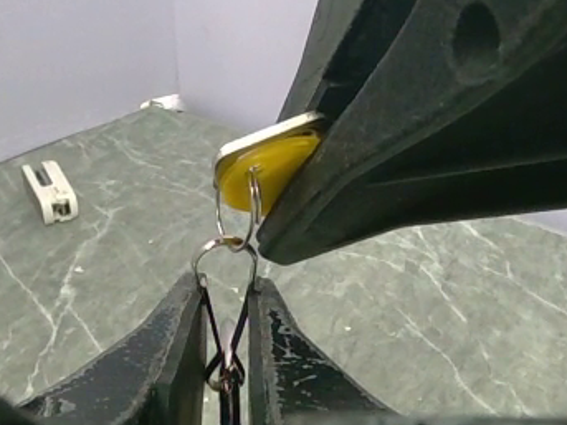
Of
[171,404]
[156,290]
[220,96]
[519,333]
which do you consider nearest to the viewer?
[171,404]

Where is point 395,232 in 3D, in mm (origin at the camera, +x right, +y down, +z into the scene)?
(113, 20, 659)

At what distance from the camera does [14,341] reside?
50.2cm

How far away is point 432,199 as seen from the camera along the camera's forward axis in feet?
0.416

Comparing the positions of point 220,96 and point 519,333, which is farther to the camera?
point 220,96

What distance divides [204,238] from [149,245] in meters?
0.054

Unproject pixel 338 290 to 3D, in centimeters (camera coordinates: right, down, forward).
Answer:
(4.7, 6.8, 57.2)

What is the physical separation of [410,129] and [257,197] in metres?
0.039

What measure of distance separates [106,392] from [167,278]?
50.8 cm

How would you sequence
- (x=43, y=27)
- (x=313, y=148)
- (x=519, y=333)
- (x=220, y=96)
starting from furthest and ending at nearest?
(x=220, y=96), (x=43, y=27), (x=519, y=333), (x=313, y=148)

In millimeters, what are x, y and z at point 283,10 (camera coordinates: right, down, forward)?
(-1, -256, 822)

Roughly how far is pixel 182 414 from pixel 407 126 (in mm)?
56

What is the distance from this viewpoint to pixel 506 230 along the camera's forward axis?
66.7cm

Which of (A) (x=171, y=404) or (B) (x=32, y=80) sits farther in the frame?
(B) (x=32, y=80)

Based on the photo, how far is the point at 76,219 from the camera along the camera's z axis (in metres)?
0.666

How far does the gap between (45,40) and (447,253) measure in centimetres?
54.6

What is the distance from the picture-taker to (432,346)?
1.675 ft

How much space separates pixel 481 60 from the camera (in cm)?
7.4

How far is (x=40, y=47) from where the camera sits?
0.791 metres

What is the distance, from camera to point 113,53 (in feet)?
2.911

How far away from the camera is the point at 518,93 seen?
0.097 meters

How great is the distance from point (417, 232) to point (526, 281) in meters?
0.117

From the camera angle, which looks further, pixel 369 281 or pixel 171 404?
pixel 369 281
